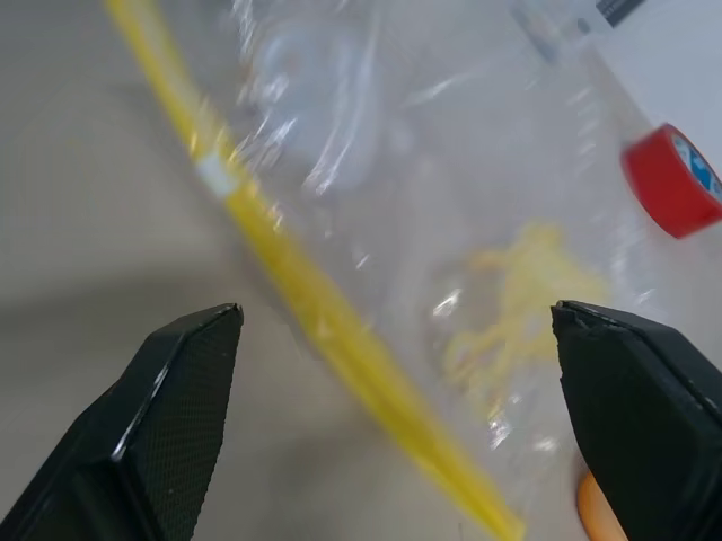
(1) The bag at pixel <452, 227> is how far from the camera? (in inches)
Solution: 8.8in
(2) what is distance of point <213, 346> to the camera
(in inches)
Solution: 3.3in
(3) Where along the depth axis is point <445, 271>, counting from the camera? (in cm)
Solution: 20.4cm
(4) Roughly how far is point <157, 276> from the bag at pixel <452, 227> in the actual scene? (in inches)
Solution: 5.7in
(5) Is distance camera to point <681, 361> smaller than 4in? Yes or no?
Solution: Yes
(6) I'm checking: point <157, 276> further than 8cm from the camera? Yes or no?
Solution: Yes
